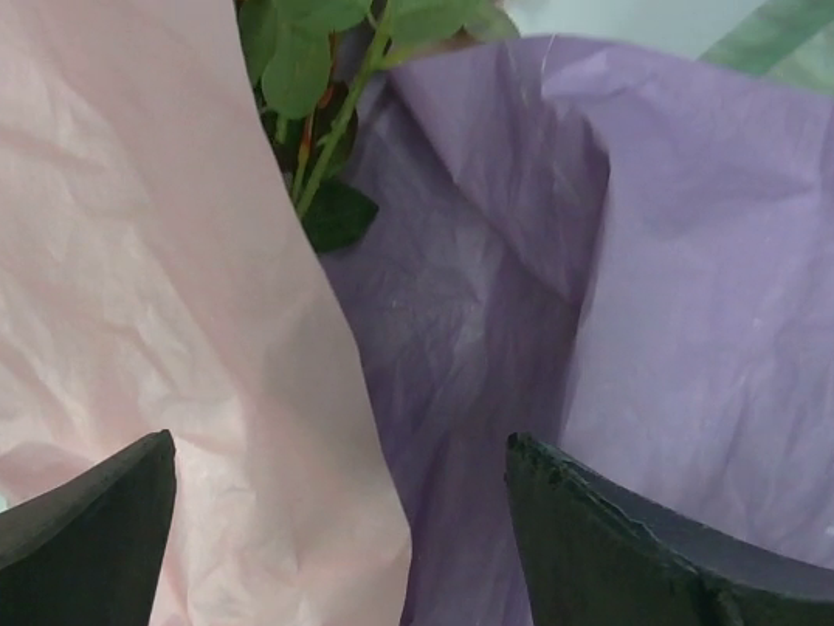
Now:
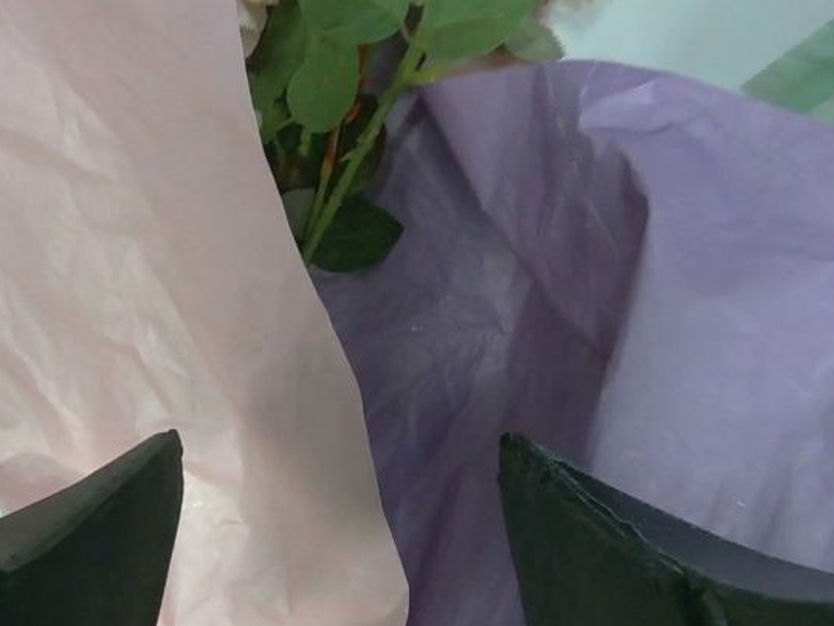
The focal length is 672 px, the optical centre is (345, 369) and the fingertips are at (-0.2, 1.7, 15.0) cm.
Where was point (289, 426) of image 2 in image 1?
[290, 387]
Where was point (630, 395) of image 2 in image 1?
[602, 334]
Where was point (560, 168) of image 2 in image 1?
[526, 135]
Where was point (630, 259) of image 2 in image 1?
[595, 213]
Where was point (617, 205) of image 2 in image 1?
[580, 164]
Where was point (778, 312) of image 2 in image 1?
[729, 249]
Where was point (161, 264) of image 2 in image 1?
[159, 245]
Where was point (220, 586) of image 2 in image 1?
[230, 552]
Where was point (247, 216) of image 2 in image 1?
[244, 192]
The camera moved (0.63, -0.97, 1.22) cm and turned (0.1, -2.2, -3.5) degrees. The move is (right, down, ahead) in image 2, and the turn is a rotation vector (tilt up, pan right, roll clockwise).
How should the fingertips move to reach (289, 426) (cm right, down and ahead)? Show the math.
Match in image 1: (290, 387)
Lens distortion: small
With the camera's turn undone = (290, 387) rotated by (-0.1, 2.2, 3.5) degrees = (315, 386)
Disparity in y = 386 - 426 = -40 px
Pixels from centre = 386 - 369 = 17 px
Depth = (focal length * move down - pixels from centre * move ahead) / disparity = (672 * (-0.97) - 17 * 1.22) / (-40) = (-651.84 - 20.74) / (-40) = -672.58 / (-40) = 16.8 cm
Right of the camera = (x - centre x) * depth / focal length = (289 - 345) * 16.8 / 672 = -1.4 cm
Down from the camera = (y - centre y) * depth / focal length = (426 - 369) * 16.8 / 672 = 1.4 cm
Offset = (right, down, depth) - fingertips = (-1.4, 1.4, 16.8) - (-0.2, 1.7, 15.0) = (-1.2, -0.3, 1.8) cm
Would closing now pinch that exact spot? maybe
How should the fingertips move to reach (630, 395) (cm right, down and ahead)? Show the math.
Match in image 1: (602, 334)
Lens distortion: small
With the camera's turn undone = (602, 334) rotated by (-0.1, 2.2, 3.5) degrees = (634, 351)
Disparity in y = 351 - 395 = -44 px
Pixels from centre = 351 - 369 = -18 px
Depth = (focal length * move down - pixels from centre * move ahead) / disparity = (672 * (-0.97) - (-18) * 1.22) / (-44) = (-651.84 - (-21.96)) / (-44) = -629.88 / (-44) = 14.3 cm
Right of the camera = (x - centre x) * depth / focal length = (630 - 345) * 14.3 / 672 = 6.1 cm
Down from the camera = (y - centre y) * depth / focal length = (395 - 369) * 14.3 / 672 = 0.6 cm
Offset = (right, down, depth) - fingertips = (6.1, 0.6, 14.3) - (-0.2, 1.7, 15.0) = (6.3, -1.1, -0.7) cm
Would closing now pinch that exact spot? no
